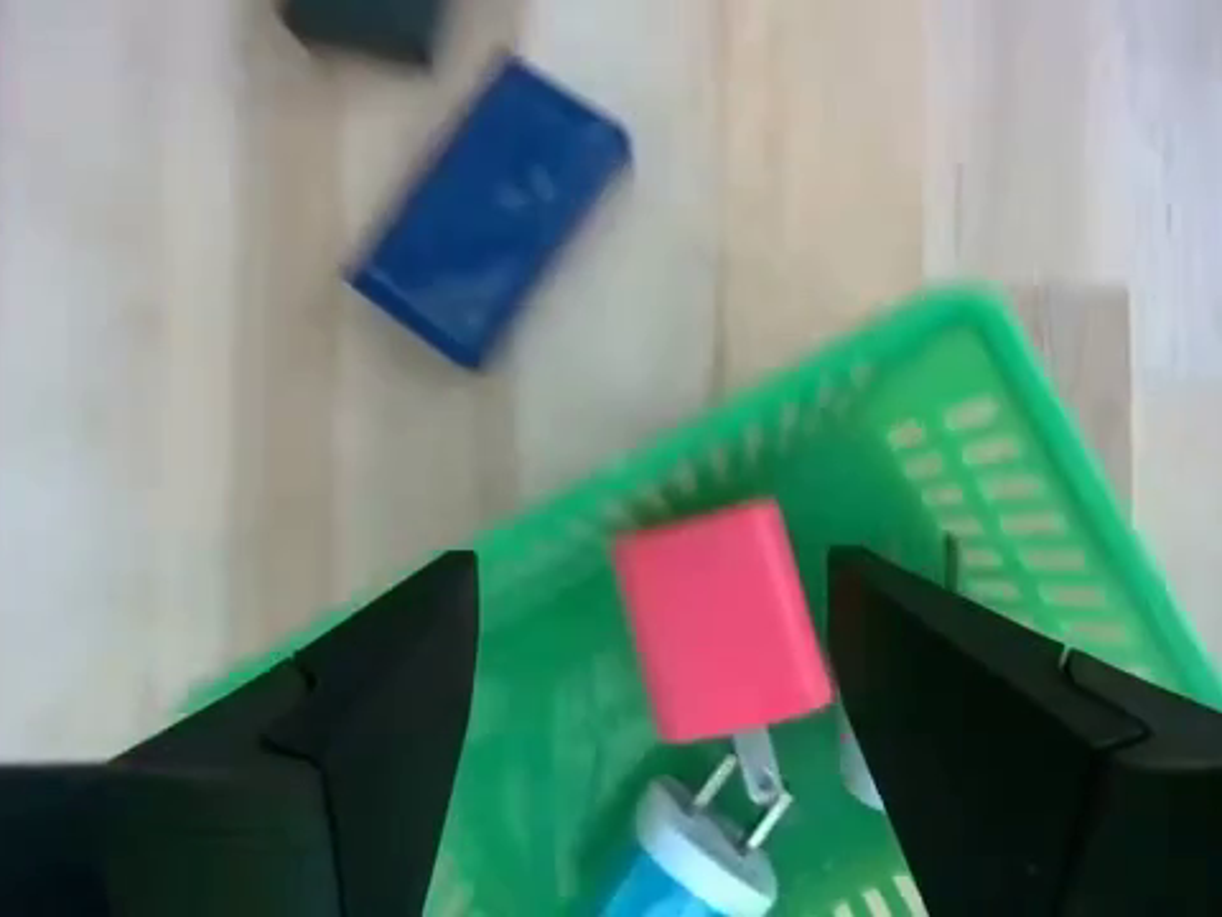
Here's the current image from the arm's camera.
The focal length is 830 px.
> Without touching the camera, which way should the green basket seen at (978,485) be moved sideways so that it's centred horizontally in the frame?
left
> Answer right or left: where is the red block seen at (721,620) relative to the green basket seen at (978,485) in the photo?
left
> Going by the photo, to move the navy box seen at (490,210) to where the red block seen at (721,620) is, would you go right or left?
right
